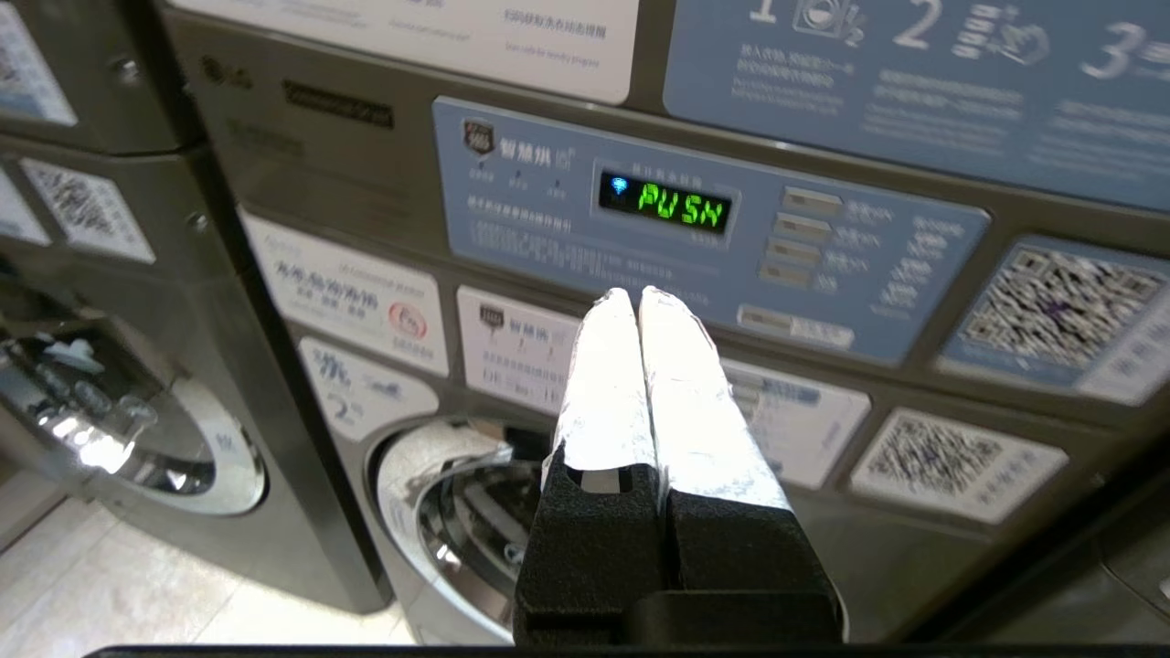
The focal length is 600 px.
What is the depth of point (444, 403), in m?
0.51
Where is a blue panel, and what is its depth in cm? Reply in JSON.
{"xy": [695, 228], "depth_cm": 31.5}
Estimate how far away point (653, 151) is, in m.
0.29
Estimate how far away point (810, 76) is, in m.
0.25
